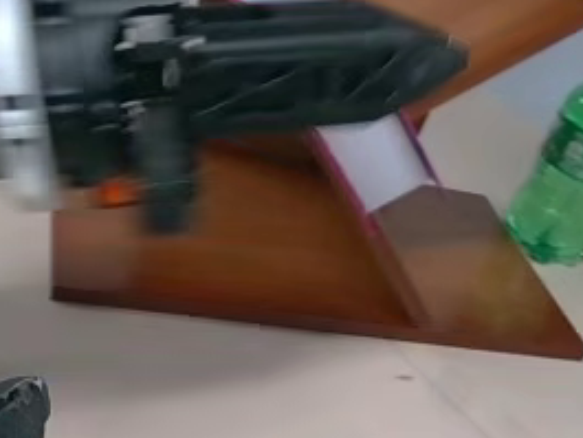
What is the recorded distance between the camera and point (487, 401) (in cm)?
42.4

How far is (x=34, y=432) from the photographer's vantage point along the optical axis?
3.81 inches

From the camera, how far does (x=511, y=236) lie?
1.912 feet

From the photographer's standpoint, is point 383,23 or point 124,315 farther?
point 124,315

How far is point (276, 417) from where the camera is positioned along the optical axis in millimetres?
361

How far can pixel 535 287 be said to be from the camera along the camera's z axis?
538 mm

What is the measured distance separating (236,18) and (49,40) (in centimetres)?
4.9

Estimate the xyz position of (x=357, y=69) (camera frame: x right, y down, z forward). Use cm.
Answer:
(1.7, -3.9, 23.6)

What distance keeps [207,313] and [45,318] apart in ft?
0.246

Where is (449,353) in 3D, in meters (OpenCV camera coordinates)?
(0.082, 0.070, 0.452)

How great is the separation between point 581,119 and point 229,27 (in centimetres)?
36.5

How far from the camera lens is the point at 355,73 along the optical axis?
0.236 m

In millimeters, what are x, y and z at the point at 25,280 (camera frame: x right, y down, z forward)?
(-118, 27, 378)

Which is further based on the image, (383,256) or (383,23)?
(383,256)

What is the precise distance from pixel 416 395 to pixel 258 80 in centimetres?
22.6

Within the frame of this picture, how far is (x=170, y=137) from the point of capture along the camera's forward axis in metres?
0.229

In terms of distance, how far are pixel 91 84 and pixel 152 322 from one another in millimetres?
178

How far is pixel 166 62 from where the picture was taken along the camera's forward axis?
0.222 m

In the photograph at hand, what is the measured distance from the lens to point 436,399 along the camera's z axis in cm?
41.1

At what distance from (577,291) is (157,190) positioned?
0.402 metres
